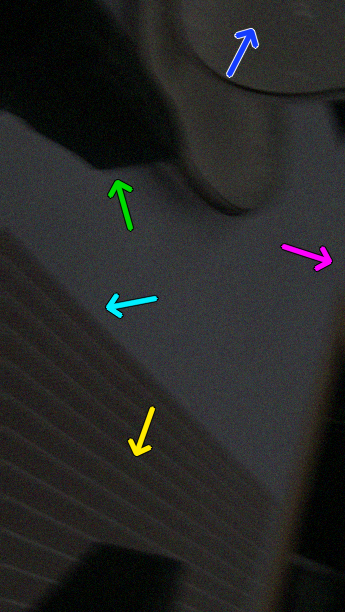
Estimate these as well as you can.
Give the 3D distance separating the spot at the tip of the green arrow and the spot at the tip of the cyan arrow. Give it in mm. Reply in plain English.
The distance of the spot at the tip of the green arrow from the spot at the tip of the cyan arrow is about 80 mm.

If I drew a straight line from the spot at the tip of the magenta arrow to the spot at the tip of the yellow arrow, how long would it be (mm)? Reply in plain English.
Straight-line distance, the spot at the tip of the magenta arrow to the spot at the tip of the yellow arrow: 401 mm.

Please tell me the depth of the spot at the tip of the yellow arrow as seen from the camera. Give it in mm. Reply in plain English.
In this image, the depth of the spot at the tip of the yellow arrow is roughly 245 mm.

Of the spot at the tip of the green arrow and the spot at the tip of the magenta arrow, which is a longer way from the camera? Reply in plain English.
Between the spot at the tip of the magenta arrow and the spot at the tip of the green arrow, the one that lies farther from the camera is the spot at the tip of the magenta arrow.

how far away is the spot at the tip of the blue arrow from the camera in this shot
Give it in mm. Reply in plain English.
The picture puts the spot at the tip of the blue arrow at a depth of 256 mm.

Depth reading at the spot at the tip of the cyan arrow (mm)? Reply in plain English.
The range from the camera to the spot at the tip of the cyan arrow is 236 mm.

